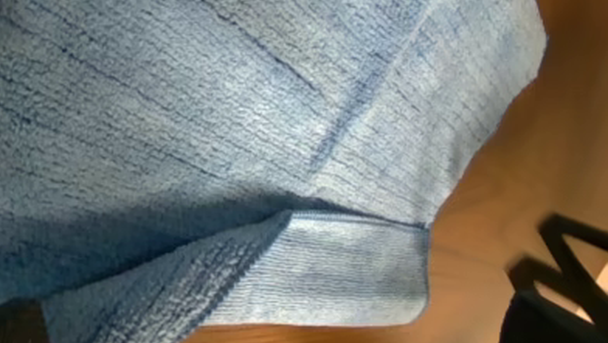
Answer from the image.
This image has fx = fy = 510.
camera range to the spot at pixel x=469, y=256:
43.9cm
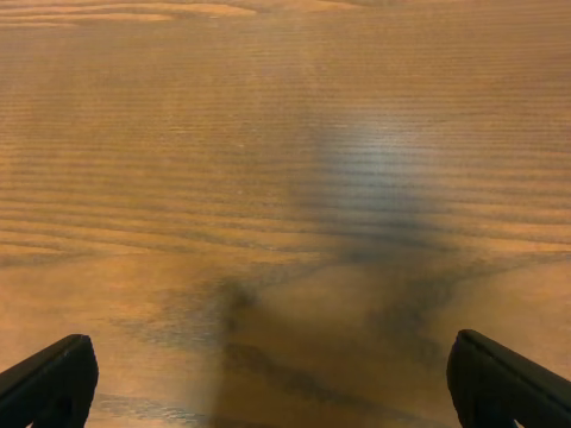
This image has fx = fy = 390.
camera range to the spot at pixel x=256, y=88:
24.1cm
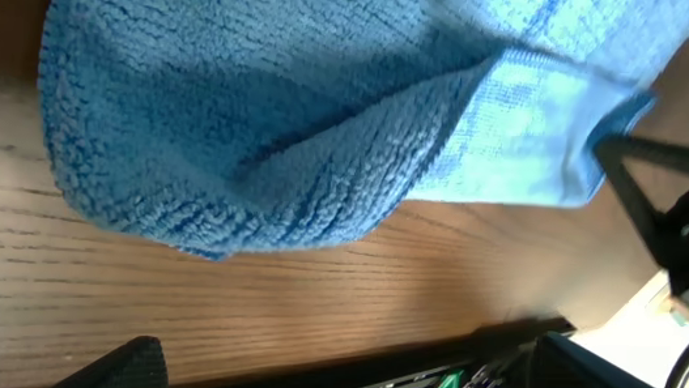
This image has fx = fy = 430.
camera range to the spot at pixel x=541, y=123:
21.5cm
